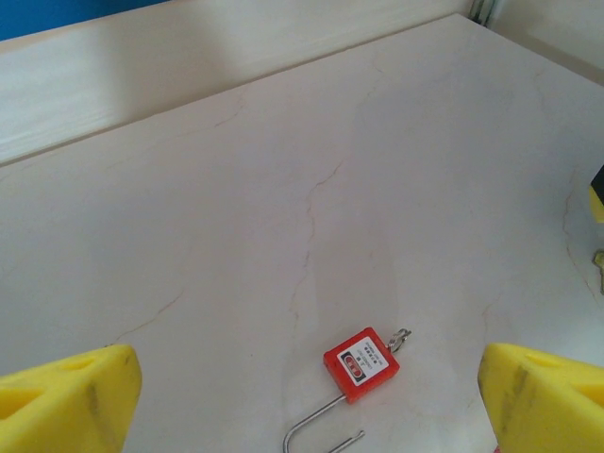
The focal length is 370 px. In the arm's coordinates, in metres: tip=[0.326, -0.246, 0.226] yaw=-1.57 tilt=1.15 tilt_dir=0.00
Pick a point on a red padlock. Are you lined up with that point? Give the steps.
Red padlock: at (363, 363)
Spot straight below the gripper: below the picture
Offset right in the picture ≈ 0.042 m
Offset up in the picture ≈ 0.066 m
Picture right, in the arm's axes = (cos(yaw), sin(yaw)) = (cos(-1.57), sin(-1.57)) = (0.001, -1.000)
Picture up, in the arm's axes = (-sin(yaw), cos(yaw)) = (1.000, 0.001)
Move = offset right × picture right + offset up × picture up = 0.042 × (0.001, -1.000) + 0.066 × (1.000, 0.001) = (0.066, -0.042) m
Goal = tip + move = (0.326, -0.246) + (0.066, -0.042) = (0.392, -0.288) m
Length of the move = √(0.066² + (-0.042)²) = 0.078 m
Lined up (within 0.02 m)? 0.078 ≥ 0.02, so no
